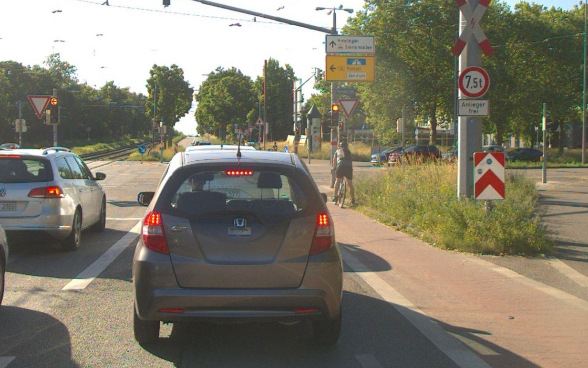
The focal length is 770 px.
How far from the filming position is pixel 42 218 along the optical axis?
1063 centimetres

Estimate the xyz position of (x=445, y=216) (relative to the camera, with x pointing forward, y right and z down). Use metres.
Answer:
(13.72, 2.65, 0.54)

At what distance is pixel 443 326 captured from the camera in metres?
7.02

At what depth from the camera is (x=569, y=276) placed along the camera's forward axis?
33.3 ft

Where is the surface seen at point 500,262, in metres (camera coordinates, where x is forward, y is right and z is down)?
(11.19, 2.93, 1.06)

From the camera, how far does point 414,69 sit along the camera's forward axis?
3020 inches

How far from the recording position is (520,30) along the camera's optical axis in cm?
8017

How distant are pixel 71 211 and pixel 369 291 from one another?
491 cm

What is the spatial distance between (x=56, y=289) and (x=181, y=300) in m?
3.09

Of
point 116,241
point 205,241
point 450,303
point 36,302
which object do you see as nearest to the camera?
point 205,241

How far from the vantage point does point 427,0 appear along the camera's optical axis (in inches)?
3067

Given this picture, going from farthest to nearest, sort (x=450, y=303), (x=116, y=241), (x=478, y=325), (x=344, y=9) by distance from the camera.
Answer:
(x=344, y=9), (x=116, y=241), (x=450, y=303), (x=478, y=325)

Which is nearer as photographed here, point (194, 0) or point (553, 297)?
point (553, 297)

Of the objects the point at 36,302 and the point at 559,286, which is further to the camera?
the point at 559,286

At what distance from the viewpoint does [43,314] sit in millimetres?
7064

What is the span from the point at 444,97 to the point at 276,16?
156 ft

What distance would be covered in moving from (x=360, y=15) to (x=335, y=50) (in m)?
50.4

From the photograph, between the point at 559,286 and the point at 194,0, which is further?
the point at 194,0

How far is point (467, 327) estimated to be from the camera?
6941mm

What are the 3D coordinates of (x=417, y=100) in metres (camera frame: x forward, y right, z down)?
(75.01, 11.86, -7.72)

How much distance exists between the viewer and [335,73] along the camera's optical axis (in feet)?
98.4

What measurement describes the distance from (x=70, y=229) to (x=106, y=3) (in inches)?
448

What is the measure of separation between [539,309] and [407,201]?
8.48 m
